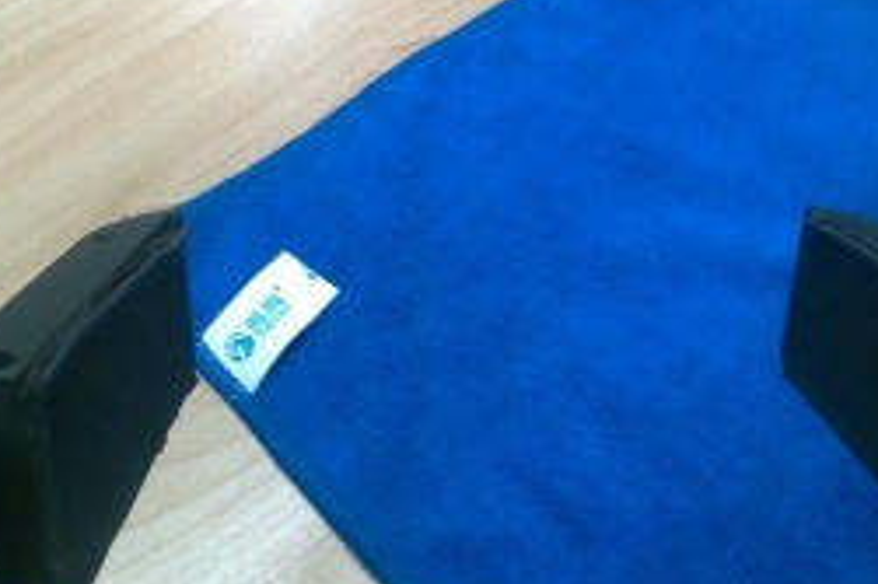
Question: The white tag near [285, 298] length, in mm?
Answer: 35 millimetres

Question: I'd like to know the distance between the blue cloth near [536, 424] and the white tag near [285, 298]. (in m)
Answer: 0.074 metres

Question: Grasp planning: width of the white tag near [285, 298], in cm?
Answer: 1.9 centimetres

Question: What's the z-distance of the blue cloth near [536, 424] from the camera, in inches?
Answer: 7.5 inches

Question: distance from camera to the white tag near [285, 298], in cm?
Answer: 20.8 centimetres

